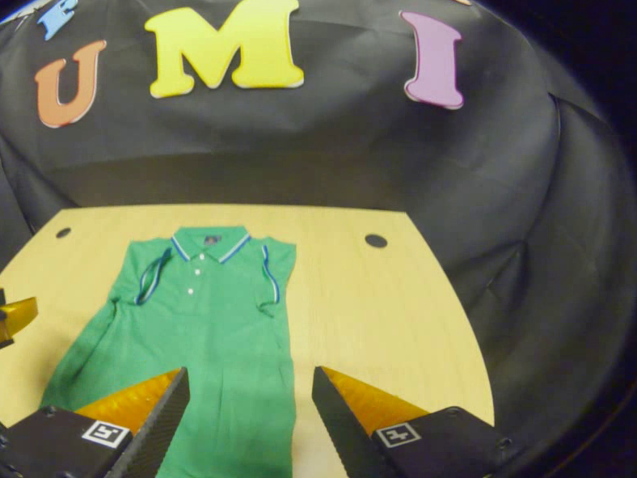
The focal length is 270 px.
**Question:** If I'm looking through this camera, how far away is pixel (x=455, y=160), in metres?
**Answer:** 0.562 m

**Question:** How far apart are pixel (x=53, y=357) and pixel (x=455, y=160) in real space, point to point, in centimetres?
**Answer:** 95.8 cm

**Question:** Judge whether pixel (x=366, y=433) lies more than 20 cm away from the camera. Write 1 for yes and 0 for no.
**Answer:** 0

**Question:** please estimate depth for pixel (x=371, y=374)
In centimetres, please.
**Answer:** 32.0 cm

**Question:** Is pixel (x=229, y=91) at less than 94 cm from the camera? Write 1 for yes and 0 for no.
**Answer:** 1

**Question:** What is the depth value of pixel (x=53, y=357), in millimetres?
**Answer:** 198 mm

